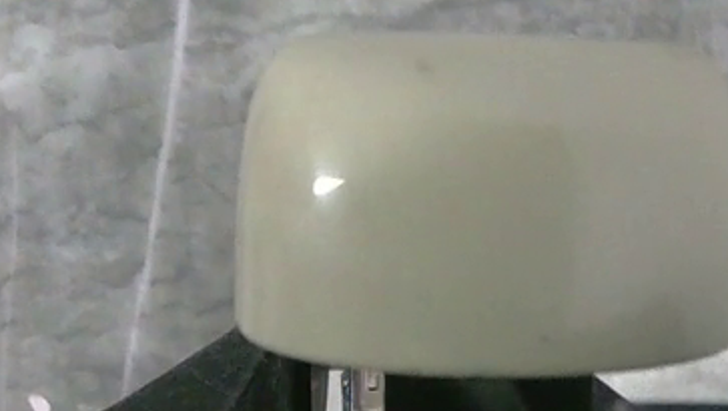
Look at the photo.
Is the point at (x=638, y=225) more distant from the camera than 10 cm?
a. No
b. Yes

a.

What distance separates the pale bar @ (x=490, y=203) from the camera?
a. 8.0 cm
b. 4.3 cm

a.

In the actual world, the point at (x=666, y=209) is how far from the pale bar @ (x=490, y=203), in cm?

1.7 cm

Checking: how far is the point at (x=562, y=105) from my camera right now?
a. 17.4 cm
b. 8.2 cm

b.

